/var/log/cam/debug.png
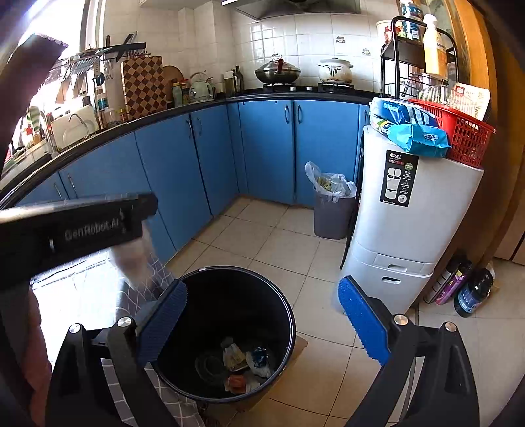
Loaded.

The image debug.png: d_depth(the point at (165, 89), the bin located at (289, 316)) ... 80.2 centimetres.
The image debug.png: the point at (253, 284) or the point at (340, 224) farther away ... The point at (340, 224).
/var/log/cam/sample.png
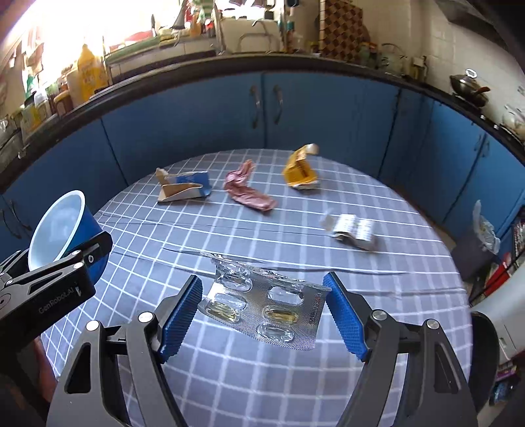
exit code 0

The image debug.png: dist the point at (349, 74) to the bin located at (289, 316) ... 140.5 centimetres.
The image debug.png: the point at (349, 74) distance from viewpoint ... 95.3 centimetres.
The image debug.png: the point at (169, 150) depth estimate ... 89.0 centimetres.
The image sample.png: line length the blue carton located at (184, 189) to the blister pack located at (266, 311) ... 21.8 centimetres.
